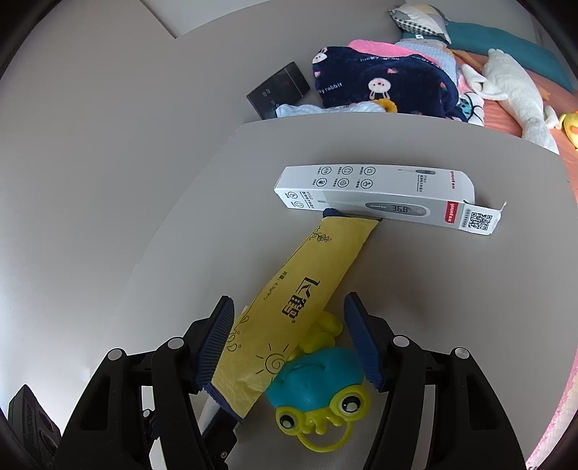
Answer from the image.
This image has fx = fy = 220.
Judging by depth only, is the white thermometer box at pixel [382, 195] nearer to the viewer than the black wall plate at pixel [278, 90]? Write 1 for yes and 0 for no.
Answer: 1
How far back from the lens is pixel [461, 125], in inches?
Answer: 5.8in
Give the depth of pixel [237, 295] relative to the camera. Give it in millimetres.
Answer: 173mm
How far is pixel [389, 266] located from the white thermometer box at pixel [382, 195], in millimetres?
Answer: 45mm
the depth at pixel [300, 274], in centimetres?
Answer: 12.2cm
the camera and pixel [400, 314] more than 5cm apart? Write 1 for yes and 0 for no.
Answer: 1
